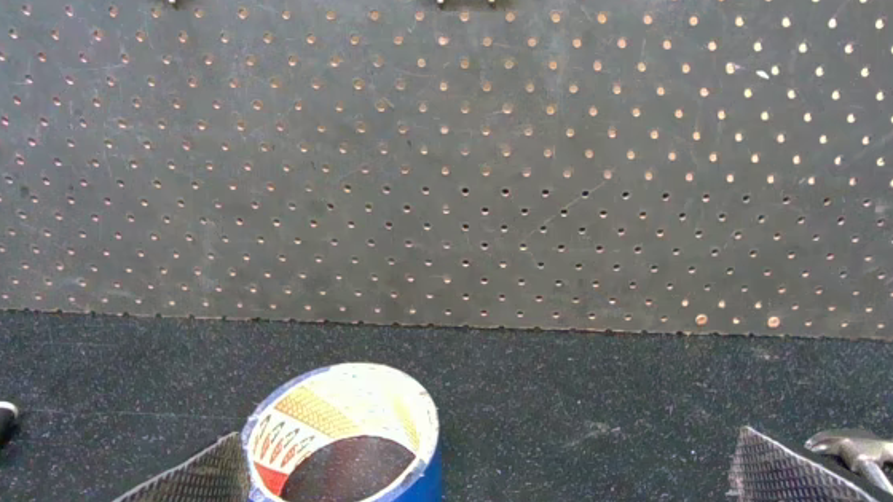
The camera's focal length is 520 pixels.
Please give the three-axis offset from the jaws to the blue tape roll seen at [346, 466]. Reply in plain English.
The end effector reaches the blue tape roll seen at [346, 466] with its fingertips after moving 7.9 cm left, 14.6 cm down and 12.2 cm forward.
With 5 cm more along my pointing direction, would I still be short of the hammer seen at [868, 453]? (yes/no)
yes
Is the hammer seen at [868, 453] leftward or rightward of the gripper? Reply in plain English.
Aligning the TCP with the hammer seen at [868, 453] requires a shift to the right.
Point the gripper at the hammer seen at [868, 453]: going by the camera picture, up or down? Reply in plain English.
In this camera frame, the fingers aim at the hammer seen at [868, 453] once they move down.
